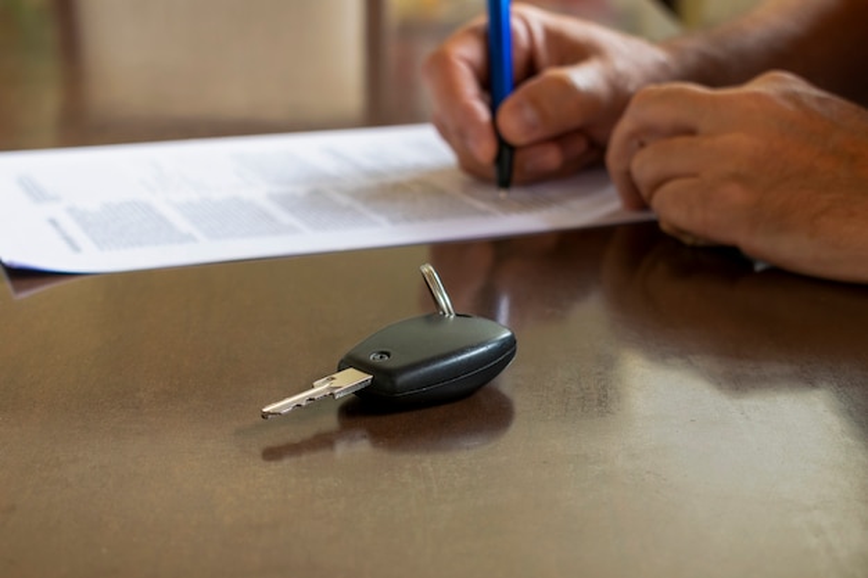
grip width for the car key: 1.7 inches
